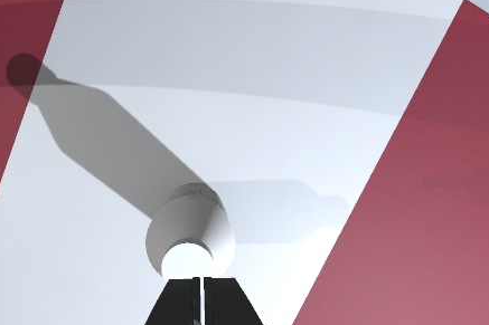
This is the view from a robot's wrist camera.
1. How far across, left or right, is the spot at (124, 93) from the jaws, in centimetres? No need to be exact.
7 centimetres left
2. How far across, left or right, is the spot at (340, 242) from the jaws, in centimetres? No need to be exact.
15 centimetres right
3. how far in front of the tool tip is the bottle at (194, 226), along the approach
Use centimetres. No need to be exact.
13 centimetres
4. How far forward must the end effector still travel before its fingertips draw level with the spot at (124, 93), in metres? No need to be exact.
0.29 metres
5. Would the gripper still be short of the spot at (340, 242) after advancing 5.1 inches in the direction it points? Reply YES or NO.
YES
